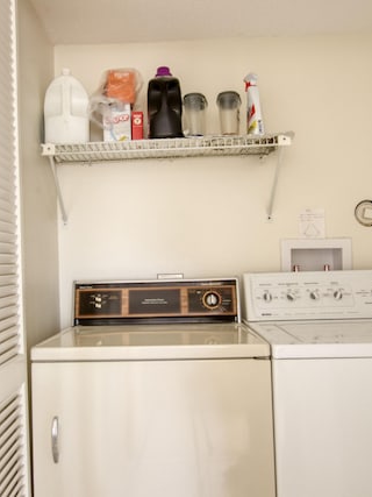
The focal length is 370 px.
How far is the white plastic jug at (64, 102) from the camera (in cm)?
168.5
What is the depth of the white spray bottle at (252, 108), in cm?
167.0
